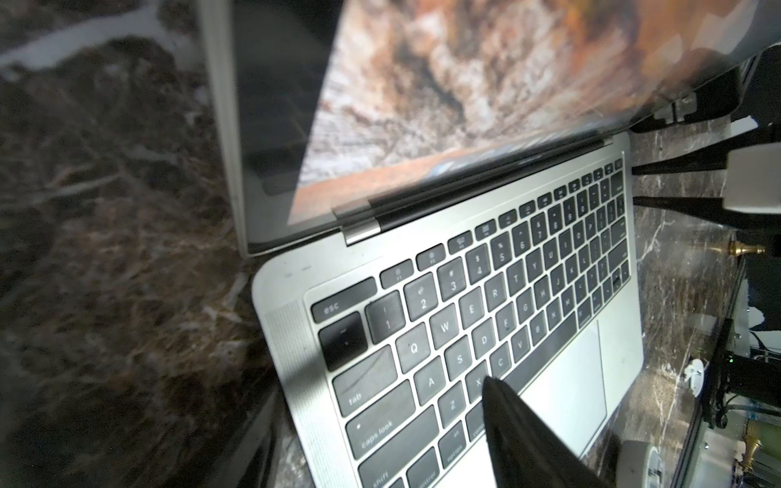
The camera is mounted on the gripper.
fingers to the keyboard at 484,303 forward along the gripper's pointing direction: 5.0 cm
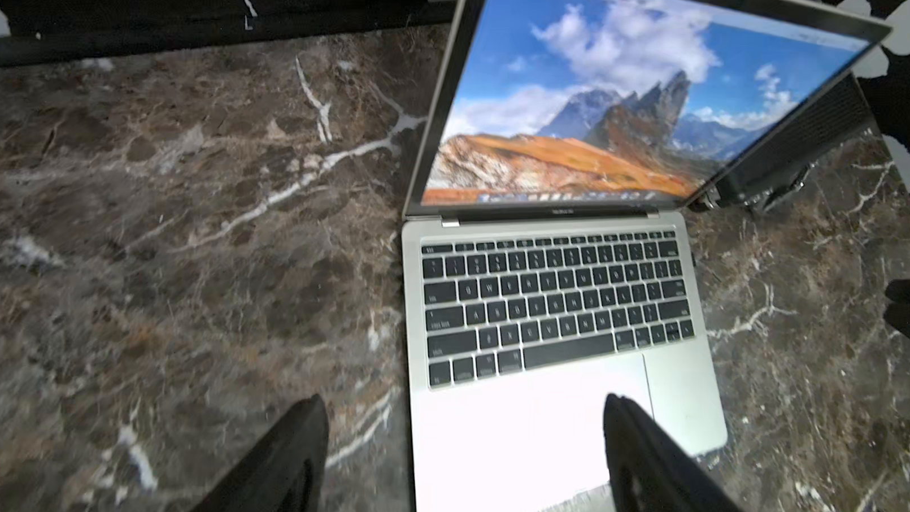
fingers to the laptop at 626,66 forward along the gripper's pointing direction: 17.2 cm
